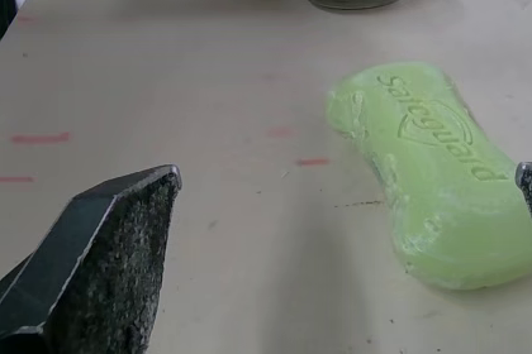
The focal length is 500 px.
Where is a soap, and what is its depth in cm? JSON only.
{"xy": [441, 171], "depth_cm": 14.5}
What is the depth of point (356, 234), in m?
0.150
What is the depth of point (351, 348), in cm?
12.4
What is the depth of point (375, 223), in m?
0.154
